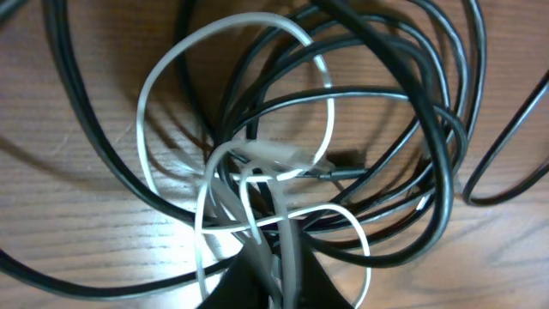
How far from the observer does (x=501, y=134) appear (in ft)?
0.626

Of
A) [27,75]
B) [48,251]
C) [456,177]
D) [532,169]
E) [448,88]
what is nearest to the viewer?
[27,75]

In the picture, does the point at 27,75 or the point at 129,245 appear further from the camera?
the point at 129,245

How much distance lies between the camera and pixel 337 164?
0.160 meters

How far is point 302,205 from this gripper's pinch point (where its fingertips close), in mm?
69

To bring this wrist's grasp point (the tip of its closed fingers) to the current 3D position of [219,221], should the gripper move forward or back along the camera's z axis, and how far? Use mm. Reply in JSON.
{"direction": "forward", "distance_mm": 41}

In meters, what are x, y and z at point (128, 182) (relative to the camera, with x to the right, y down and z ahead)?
(-0.062, 0.012, 0.116)

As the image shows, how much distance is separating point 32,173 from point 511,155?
289 mm

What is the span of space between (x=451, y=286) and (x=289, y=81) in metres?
0.235

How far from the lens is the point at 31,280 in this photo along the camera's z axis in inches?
4.70

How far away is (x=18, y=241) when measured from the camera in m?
0.123

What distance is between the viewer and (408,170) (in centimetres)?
17.7

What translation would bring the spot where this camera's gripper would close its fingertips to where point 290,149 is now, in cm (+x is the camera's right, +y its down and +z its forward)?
(0.8, -3.6, 4.9)

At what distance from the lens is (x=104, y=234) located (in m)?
0.134

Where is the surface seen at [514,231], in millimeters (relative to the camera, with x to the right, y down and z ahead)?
(206, 66, 239)

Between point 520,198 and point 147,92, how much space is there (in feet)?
0.924

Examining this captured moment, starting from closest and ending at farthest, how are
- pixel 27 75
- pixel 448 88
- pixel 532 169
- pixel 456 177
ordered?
pixel 27 75 < pixel 448 88 < pixel 456 177 < pixel 532 169

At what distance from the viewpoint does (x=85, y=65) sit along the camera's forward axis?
0.353 feet

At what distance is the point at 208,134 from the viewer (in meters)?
0.129

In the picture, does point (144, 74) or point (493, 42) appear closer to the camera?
point (144, 74)

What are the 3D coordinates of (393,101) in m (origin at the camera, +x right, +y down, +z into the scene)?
(0.065, -0.030, 0.155)

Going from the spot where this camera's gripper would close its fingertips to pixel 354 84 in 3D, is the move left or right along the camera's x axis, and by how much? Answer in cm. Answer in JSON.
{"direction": "right", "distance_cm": 4.2}

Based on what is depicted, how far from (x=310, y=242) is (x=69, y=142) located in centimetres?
12.5

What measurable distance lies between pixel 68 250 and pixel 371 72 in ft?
0.570

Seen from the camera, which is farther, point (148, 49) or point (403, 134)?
point (403, 134)

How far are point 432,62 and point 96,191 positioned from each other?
17.9cm

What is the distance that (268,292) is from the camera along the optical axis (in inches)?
2.83
